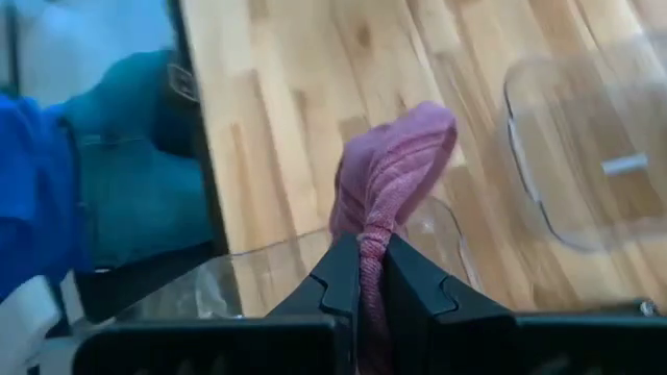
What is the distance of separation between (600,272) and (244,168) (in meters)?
0.425

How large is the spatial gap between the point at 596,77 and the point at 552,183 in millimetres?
129

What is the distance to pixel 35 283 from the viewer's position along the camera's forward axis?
1.978 ft

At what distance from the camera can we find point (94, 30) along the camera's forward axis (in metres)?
1.674

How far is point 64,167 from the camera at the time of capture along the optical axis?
67.7 centimetres

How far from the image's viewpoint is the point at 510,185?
0.374m

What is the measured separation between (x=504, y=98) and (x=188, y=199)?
1.974 feet

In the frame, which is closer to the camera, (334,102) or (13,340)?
(334,102)

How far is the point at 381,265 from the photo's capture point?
0.298 ft

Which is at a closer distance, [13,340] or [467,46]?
[467,46]

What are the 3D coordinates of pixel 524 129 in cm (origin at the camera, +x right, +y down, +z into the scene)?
(21.0, -6.6, 37.9)

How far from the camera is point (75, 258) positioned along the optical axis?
0.708 metres

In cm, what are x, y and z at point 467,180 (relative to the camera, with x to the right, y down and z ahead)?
(14.8, -0.9, 38.7)

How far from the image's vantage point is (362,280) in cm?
8.7

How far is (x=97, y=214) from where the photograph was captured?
695 mm

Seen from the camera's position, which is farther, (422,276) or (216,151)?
(216,151)

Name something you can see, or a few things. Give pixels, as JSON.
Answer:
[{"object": "fabric", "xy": [391, 193]}]

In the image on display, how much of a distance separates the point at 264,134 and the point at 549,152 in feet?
1.132
